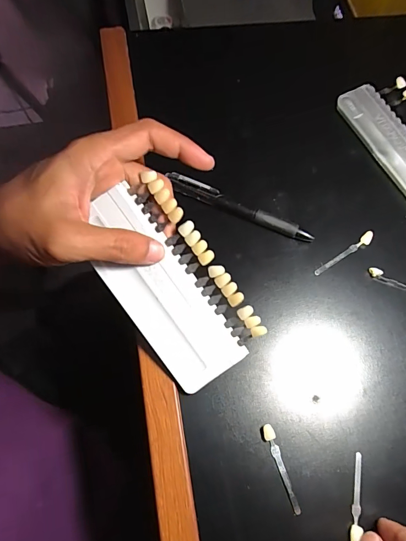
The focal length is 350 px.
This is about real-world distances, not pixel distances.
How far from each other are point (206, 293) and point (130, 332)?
0.301 m

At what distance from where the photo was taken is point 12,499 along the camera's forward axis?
0.264 m

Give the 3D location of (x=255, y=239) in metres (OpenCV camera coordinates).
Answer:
(0.045, -0.024, 0.294)

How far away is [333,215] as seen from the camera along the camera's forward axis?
1.013ft

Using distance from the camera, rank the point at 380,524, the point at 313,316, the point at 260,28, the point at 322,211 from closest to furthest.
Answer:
the point at 380,524, the point at 313,316, the point at 322,211, the point at 260,28

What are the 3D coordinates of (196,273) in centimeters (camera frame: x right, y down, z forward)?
(-0.3, 0.4, 25.5)

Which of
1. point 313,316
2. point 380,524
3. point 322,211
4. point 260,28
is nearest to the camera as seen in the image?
point 380,524

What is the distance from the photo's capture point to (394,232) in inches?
11.65

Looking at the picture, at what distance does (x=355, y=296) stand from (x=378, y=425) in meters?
0.102

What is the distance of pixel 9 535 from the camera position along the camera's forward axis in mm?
243

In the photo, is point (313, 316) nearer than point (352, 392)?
No

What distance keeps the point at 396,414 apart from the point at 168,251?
20.7 cm

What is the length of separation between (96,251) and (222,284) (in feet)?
0.278

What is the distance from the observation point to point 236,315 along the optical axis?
0.814 ft

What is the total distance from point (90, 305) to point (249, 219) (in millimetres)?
327

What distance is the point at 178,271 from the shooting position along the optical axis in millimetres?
256

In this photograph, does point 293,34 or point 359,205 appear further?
point 293,34

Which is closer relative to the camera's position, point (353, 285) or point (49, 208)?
point (49, 208)

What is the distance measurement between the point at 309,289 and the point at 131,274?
13.9 cm

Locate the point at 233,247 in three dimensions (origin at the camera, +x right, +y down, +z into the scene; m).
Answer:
(0.027, -0.016, 0.290)

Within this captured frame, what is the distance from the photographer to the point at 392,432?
0.230 meters

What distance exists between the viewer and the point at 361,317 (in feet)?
0.879

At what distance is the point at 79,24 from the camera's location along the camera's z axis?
1.426 metres
